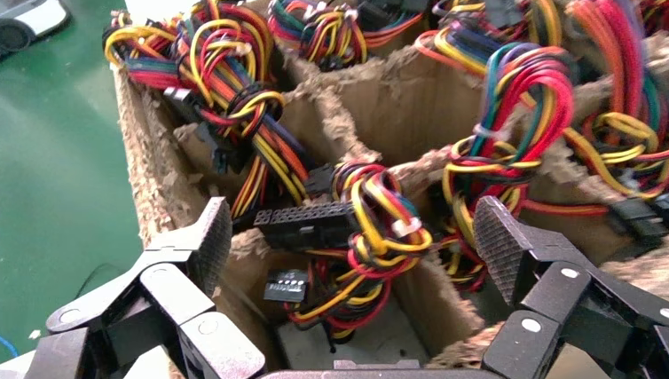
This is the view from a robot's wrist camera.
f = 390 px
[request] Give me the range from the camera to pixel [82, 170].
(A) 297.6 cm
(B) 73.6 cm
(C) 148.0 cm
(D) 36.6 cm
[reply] C
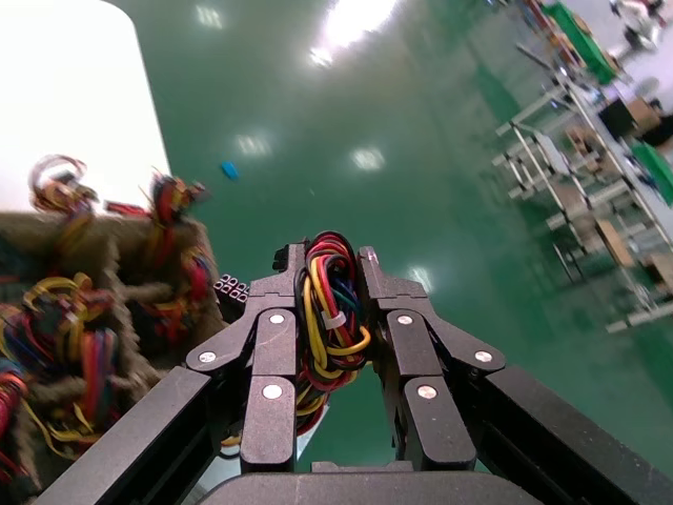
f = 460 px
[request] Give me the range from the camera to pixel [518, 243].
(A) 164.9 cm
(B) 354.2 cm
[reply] B
